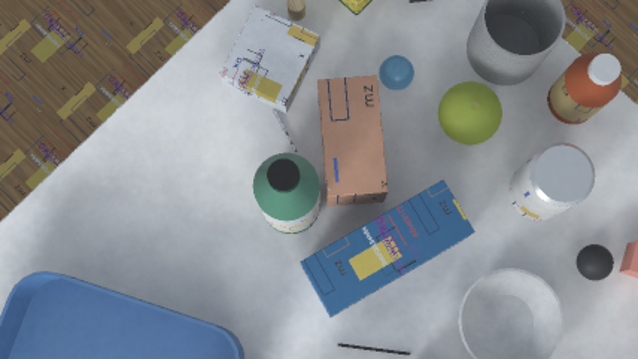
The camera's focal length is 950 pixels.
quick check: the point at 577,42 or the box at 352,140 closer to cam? the box at 352,140
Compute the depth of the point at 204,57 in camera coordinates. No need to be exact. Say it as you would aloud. one thousand ninety-eight millimetres
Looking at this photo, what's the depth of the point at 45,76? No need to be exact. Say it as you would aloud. one thousand nine hundred ninety-four millimetres
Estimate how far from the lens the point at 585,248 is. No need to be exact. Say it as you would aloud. one thousand thirty-four millimetres
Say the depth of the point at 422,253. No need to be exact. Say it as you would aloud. nine hundred sixty-five millimetres
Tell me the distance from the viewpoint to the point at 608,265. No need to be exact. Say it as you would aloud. one thousand twenty millimetres
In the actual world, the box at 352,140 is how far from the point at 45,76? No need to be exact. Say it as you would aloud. one thousand one hundred seventy-four millimetres
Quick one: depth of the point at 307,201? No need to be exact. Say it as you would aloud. nine hundred sixteen millimetres
